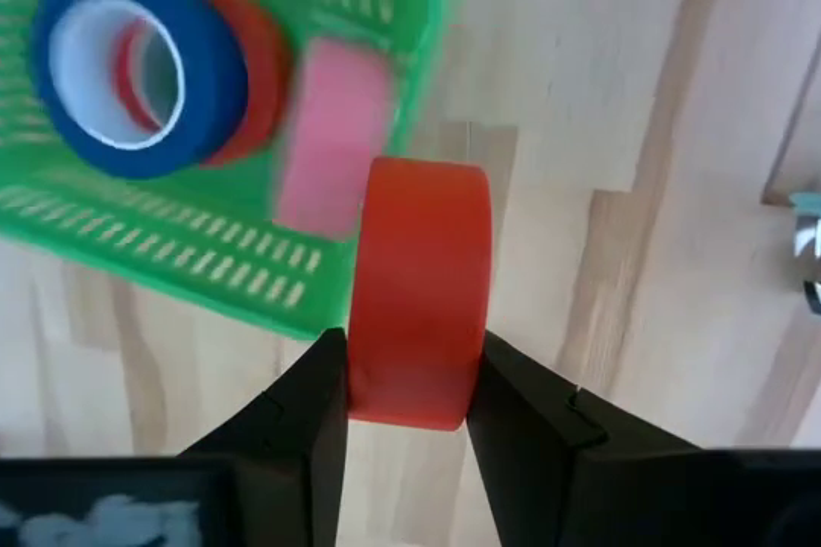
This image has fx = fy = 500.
**Question:** Of the pink roll seen at (341, 119) or the blue roll seen at (81, 25), which one would someone be wrong to call the one on the left in this photo? Answer in JSON.
**Answer:** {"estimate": "the pink roll"}

**Question:** Rejecting the object shown lower in the frame, which of the red tape roll seen at (418, 313) or the pink roll seen at (341, 119) would be chosen? Answer in JSON.
**Answer:** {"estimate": "the pink roll"}

**Question:** To crop this photo so the blue roll seen at (81, 25) stays in but the pink roll seen at (341, 119) is cut off, which side should I trim from, right or left? Answer in JSON.
**Answer:** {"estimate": "right"}

**Question:** With a dark bar growing down from the image's top, would the pink roll seen at (341, 119) stay uncovered longer than the red tape roll seen at (418, 313)? Answer in JSON.
**Answer:** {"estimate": "no"}

